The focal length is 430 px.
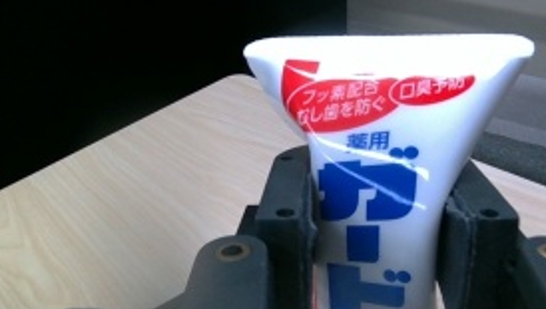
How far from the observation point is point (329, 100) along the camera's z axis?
0.082m

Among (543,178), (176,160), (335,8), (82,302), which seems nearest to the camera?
(82,302)

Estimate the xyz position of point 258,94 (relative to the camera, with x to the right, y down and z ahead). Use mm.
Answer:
(-19, -82, 599)

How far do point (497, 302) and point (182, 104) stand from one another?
1.879 ft

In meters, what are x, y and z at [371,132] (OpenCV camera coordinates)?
(0.019, -0.004, 0.080)

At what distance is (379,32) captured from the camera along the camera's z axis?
1.581m

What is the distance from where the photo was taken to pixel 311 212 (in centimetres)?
8.7

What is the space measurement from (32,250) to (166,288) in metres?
0.152

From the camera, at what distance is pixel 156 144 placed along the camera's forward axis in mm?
539

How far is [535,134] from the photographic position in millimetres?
1361

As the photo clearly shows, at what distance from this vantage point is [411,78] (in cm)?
7.7

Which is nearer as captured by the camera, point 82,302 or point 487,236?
point 487,236

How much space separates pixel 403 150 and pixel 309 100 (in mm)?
20

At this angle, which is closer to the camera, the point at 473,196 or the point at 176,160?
the point at 473,196

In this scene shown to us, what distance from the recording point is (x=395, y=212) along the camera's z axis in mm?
82

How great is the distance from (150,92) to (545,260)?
1.092 meters

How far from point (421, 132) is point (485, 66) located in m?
0.016

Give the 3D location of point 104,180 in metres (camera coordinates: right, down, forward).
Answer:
(-0.181, 0.028, 0.499)

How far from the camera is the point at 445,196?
0.265 ft

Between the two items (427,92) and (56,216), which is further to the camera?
(56,216)

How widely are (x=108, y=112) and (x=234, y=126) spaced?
59.2 centimetres

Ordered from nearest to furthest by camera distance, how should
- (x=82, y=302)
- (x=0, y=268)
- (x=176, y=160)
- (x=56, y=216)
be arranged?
(x=82, y=302) < (x=0, y=268) < (x=56, y=216) < (x=176, y=160)

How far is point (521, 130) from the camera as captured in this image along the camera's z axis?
4.564 feet
